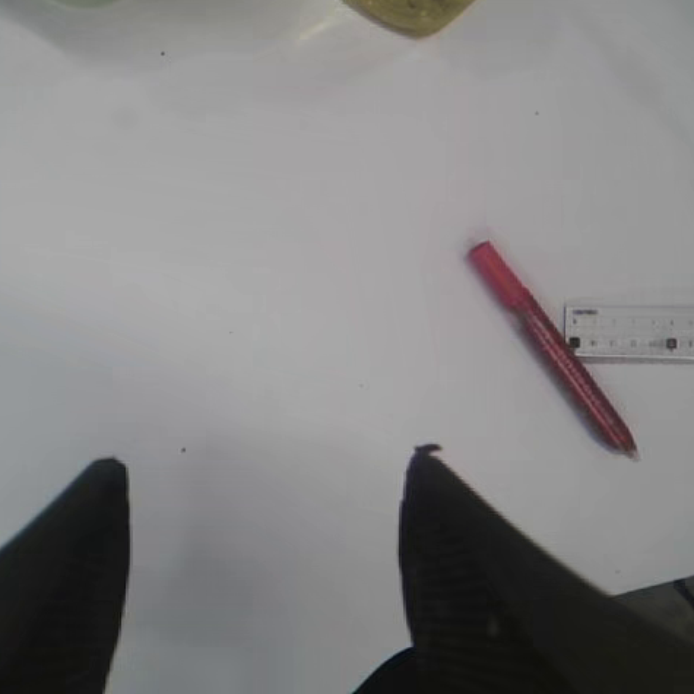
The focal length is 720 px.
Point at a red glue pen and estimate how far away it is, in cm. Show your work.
Position in the image: (553, 348)
Edge pixels: (476, 246), (630, 454)
Span in the image = √((630 - 476)² + (454 - 246)²) = 259 px
Real span ≈ 12.8 cm
Depth = focal length · real span / span in the image = 720 · 12.8 / 259 = 35.6 cm
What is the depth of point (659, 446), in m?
0.362
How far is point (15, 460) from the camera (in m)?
0.304
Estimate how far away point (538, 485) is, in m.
0.350
